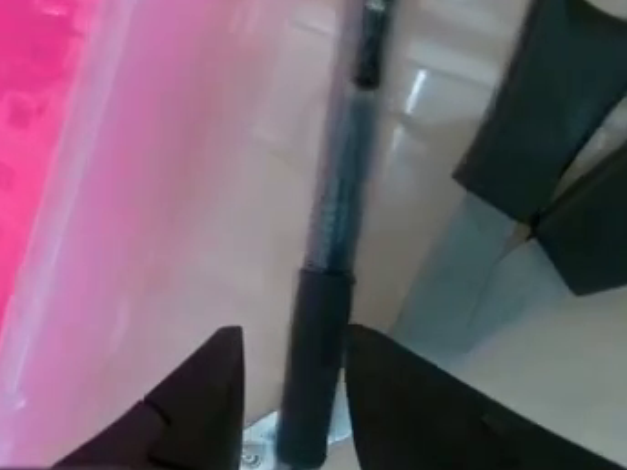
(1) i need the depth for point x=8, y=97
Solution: About 145 mm.
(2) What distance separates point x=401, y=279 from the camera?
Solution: About 118 mm.
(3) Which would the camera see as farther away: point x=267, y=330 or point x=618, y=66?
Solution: Point x=267, y=330.
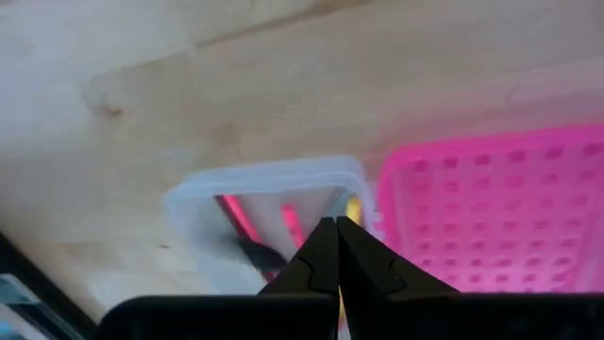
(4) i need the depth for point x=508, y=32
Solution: About 137 mm.
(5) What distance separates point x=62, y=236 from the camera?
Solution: About 283 mm.
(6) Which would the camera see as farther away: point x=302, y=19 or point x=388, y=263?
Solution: Point x=302, y=19.
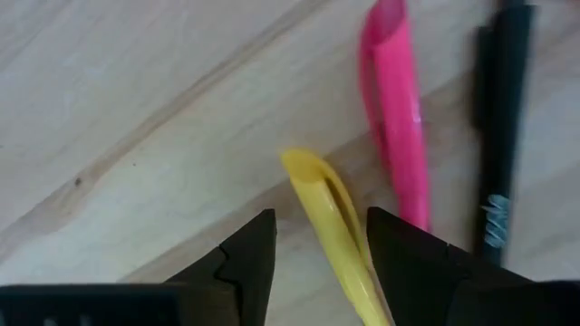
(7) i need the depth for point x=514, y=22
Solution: About 82 mm.
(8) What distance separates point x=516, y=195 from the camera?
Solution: About 100 mm.
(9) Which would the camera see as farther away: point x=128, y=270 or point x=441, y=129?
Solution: Point x=128, y=270.
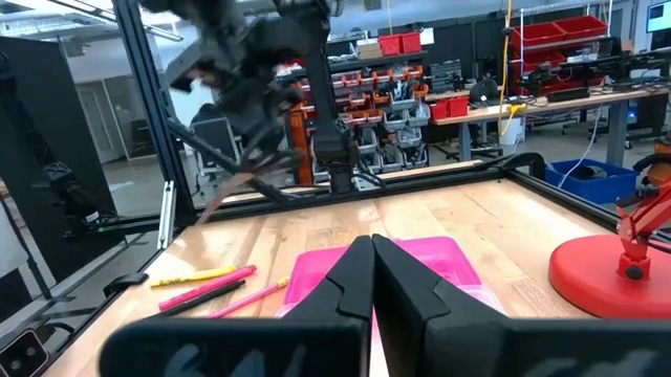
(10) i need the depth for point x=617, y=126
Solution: About 2522 mm.
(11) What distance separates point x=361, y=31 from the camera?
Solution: About 3948 mm.
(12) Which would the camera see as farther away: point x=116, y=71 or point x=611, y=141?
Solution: Point x=116, y=71.
